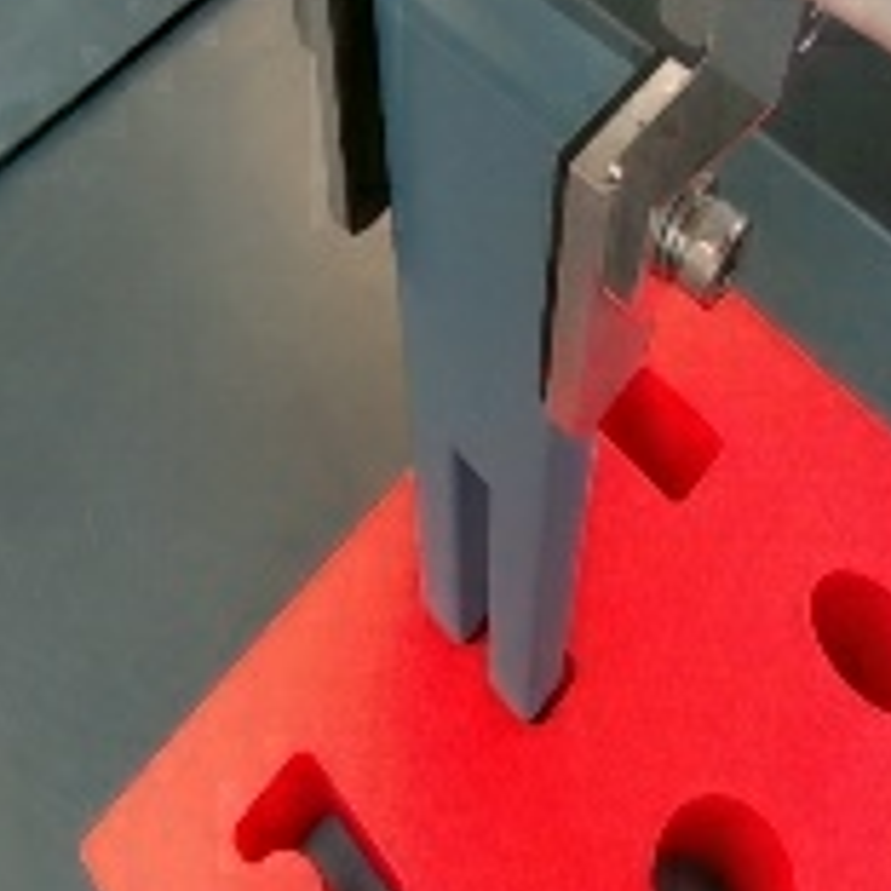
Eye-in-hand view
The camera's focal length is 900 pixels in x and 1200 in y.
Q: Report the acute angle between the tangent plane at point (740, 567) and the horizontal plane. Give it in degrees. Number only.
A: 0
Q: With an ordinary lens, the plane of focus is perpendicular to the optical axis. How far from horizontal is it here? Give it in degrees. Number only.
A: 31
